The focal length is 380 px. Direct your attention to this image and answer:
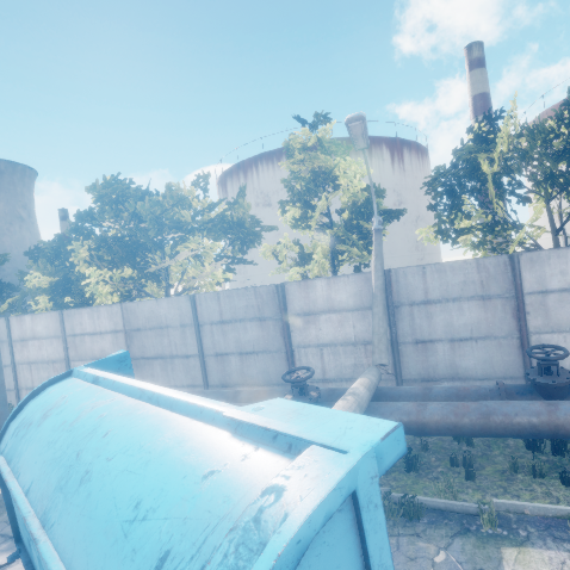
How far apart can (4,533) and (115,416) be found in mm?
5441

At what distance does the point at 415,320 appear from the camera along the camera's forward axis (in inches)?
366

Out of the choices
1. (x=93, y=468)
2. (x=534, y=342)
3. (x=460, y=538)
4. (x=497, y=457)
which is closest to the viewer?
(x=93, y=468)

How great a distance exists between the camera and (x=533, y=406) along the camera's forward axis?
5.91m

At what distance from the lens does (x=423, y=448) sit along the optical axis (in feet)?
24.7

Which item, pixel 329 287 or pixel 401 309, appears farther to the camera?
pixel 329 287

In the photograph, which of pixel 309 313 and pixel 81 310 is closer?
pixel 309 313

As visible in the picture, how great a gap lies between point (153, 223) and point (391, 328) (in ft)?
31.2

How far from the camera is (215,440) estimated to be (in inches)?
109

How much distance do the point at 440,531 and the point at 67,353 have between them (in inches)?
527

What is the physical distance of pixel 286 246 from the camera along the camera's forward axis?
1674 centimetres

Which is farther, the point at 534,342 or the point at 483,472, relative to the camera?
the point at 534,342

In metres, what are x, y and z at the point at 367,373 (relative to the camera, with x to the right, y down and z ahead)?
(1.71, 1.81, 7.69)

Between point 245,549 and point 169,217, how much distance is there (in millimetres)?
14513

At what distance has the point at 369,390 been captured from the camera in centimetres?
689

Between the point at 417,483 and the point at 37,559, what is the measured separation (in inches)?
215

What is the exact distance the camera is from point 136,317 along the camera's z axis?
12.6 m

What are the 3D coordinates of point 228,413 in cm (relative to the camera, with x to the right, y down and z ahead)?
(-41, 95, 287)

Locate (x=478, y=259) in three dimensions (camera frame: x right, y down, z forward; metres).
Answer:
(4.54, -0.60, 8.66)

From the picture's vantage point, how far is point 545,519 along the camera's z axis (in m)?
5.13

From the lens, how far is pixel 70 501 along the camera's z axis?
10.0ft

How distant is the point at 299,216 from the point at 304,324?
24.6ft

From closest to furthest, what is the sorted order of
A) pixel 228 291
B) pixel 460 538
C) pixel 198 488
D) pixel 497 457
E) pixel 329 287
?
pixel 198 488, pixel 460 538, pixel 497 457, pixel 329 287, pixel 228 291
